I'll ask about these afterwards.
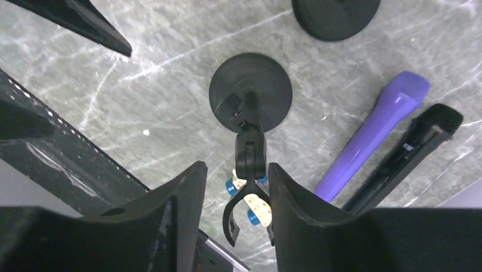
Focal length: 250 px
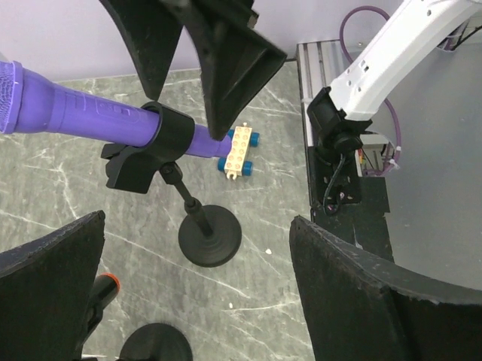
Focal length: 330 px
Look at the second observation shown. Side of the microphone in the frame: left.
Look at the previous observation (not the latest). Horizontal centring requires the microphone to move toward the left.
